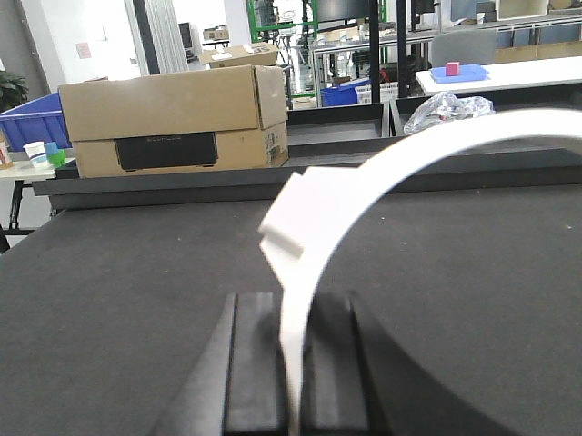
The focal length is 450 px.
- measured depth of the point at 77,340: 64.1 centimetres
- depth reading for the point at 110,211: 106.9 centimetres
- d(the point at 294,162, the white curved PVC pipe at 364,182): 111.0 centimetres
